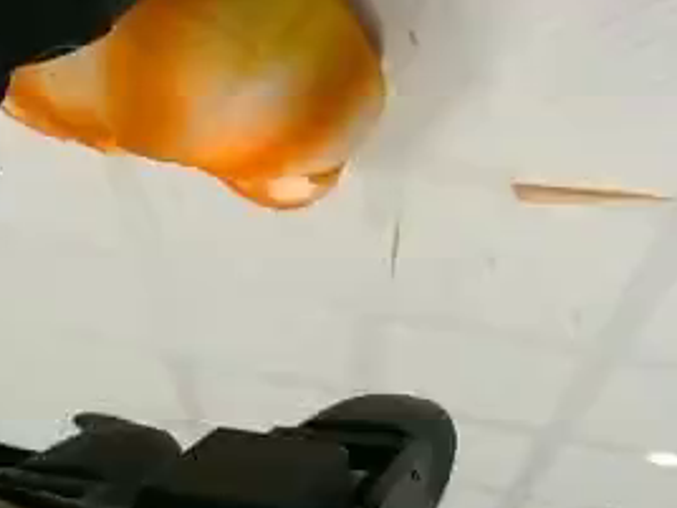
Where along the depth axis is pixel <461, 395>, counting from the camera? Use a full sentence. -> Measured from the camera, pixel <461, 395> is 41.5 cm away.
Give me the depth of pixel <503, 269>. Use a full sentence. -> The camera sees pixel <503, 269> at a depth of 32.9 cm.
Find the depth of pixel <382, 327>. Use a full sentence. -> Measured from the camera, pixel <382, 327> is 37.8 cm away.
Is pixel <236, 291> nearer to the camera than pixel <574, 130>, or the other way round? Use a full sentence. -> Of pixel <574, 130> and pixel <236, 291>, the camera is closer to pixel <574, 130>.
what depth is pixel <365, 6> at
Use a full sentence. -> Pixel <365, 6> lies at roughly 24.5 cm from the camera.
At what distance from the camera does pixel <521, 380> appear? Use a full sentence. -> The range from the camera to pixel <521, 380> is 39.1 cm.
What's the 3D distance pixel <365, 6> to pixel <503, 269>? Use a full sentence. -> Between pixel <365, 6> and pixel <503, 269>, the distance is 11.6 cm.
